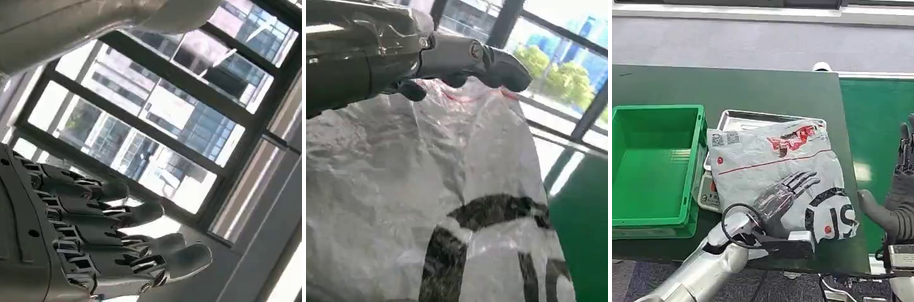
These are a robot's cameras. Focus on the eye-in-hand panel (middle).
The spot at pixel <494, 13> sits 2.66 metres from the camera.
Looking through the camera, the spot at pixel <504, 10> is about 2.62 metres away.
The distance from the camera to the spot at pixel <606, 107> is 3.11 metres.
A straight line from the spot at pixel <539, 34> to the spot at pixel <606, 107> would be 1.15 metres long.
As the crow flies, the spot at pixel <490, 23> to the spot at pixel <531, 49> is 0.52 metres.
